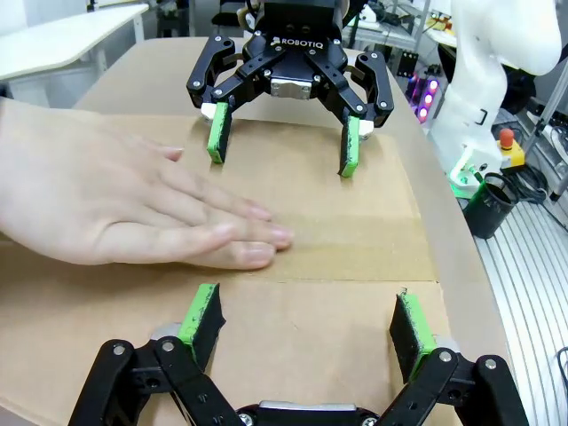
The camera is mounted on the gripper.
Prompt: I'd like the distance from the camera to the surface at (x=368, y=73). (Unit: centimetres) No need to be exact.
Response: about 23 cm

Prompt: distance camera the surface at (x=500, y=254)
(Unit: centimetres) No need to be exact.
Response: about 50 cm

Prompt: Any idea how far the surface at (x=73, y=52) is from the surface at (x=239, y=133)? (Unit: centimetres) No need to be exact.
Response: about 79 cm

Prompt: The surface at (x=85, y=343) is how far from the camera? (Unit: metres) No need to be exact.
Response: about 0.13 m

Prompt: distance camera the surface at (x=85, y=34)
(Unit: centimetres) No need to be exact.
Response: about 77 cm

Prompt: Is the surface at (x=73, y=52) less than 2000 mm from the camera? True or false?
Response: true

